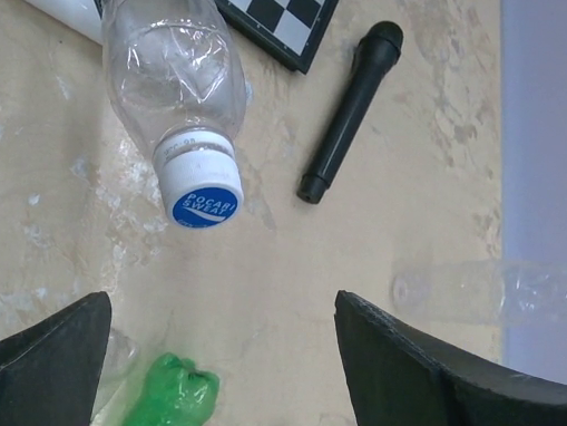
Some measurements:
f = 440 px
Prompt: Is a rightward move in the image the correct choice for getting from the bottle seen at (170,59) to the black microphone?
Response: yes

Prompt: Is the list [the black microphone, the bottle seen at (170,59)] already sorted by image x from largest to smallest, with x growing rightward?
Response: yes

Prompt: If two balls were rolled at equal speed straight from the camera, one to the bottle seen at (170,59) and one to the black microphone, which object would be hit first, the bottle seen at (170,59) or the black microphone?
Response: the bottle

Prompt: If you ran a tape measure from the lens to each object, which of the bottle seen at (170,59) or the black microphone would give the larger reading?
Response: the black microphone

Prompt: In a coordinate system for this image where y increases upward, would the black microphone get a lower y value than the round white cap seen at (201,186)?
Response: no

